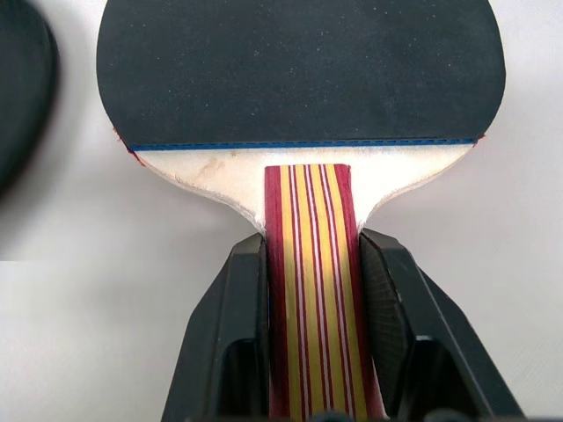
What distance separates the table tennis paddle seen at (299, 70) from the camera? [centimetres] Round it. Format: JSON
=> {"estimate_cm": 11}
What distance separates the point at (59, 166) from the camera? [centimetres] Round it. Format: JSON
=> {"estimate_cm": 12}
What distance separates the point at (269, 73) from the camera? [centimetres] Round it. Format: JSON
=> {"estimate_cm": 11}
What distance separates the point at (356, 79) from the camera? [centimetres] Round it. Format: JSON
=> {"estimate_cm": 11}
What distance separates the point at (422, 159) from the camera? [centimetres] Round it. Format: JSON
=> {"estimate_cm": 11}
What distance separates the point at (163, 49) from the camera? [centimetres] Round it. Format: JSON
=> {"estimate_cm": 11}
